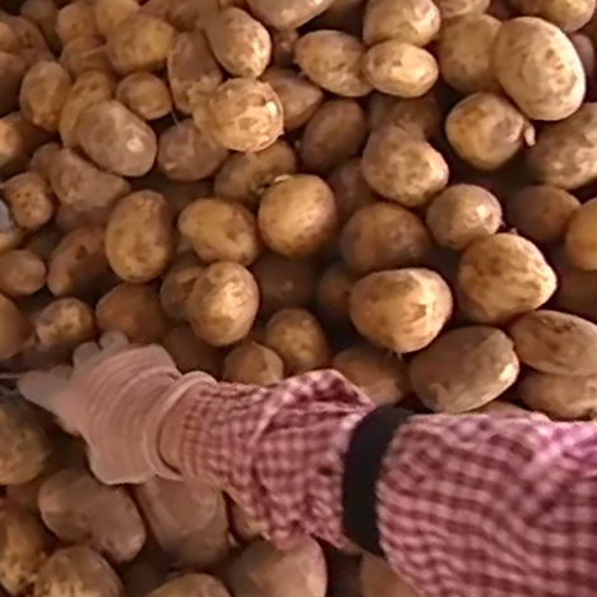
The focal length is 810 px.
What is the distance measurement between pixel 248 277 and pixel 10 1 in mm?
531

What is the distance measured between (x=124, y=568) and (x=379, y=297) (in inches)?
9.93

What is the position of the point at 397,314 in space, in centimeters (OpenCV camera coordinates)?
(5.9, 0.8, 52.9)

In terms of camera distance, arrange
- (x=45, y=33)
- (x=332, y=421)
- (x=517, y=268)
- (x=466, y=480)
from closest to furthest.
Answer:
1. (x=466, y=480)
2. (x=332, y=421)
3. (x=517, y=268)
4. (x=45, y=33)

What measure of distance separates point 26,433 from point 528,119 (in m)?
0.419

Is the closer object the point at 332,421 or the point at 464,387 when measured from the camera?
the point at 332,421

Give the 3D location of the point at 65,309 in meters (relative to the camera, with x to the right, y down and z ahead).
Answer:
(-0.179, 0.009, 0.609)

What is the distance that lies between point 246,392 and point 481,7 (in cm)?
36.1

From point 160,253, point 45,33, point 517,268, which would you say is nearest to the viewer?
point 517,268

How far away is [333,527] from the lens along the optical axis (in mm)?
450

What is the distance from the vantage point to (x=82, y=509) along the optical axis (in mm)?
551

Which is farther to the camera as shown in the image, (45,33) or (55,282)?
(45,33)

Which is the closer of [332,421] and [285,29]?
[332,421]

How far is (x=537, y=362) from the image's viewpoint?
21.17 inches

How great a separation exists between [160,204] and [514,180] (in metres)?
0.262

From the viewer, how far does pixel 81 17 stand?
0.781m

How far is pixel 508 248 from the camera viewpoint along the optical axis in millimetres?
530

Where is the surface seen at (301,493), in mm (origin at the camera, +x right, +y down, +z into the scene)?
(-1, 99, 445)

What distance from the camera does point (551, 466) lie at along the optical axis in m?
0.380

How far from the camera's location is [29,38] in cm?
85.3

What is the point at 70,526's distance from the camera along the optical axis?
54.7 centimetres

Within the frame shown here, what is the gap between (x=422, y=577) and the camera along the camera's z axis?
0.417 metres

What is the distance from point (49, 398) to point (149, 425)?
3.87 inches
